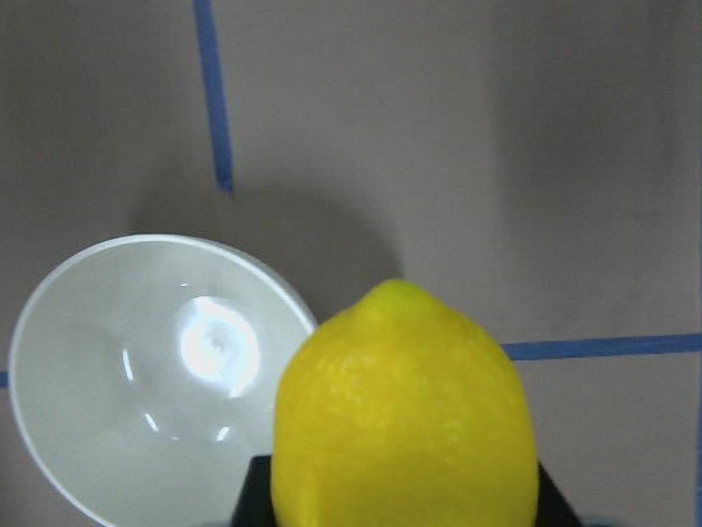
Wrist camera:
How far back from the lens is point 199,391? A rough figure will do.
Maybe 34 centimetres.
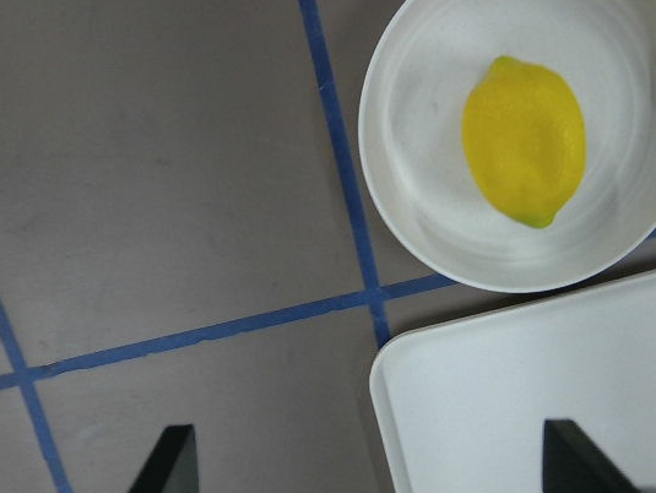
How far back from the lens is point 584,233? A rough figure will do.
Maybe 36 centimetres.
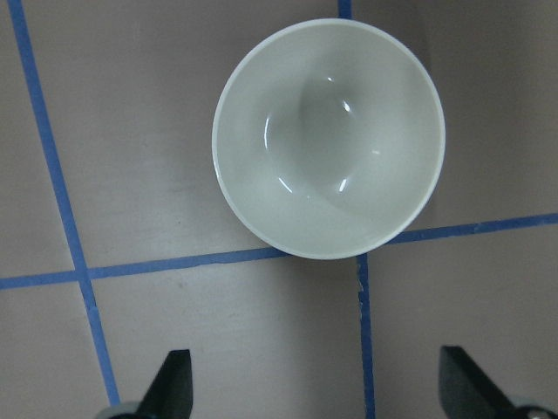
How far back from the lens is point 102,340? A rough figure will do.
Maybe 36 centimetres.
